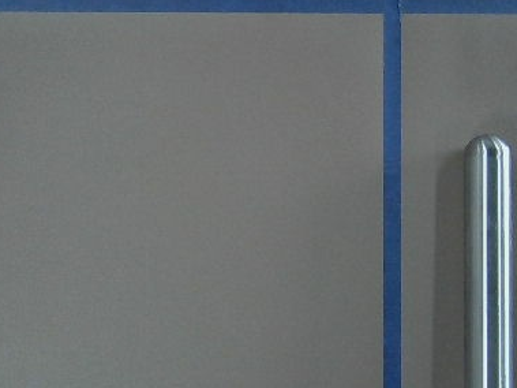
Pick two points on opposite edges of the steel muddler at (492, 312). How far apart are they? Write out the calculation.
Real size: about 2.6 cm
Edge pixels: (465, 312), (514, 312)
Size in pixels = 514 - 465 = 49 px
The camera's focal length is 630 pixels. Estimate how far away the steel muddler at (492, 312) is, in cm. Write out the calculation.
Depth = focal length * real size / size in pixels = 630 * 2.6 / 49 = 33.4 cm
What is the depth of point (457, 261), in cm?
35.4
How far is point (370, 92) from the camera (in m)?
0.355
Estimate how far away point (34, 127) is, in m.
0.354
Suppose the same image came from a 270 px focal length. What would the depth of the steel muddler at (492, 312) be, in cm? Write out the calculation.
Depth = focal length * real size / size in pixels = 270 * 2.6 / 49 = 14.3 cm
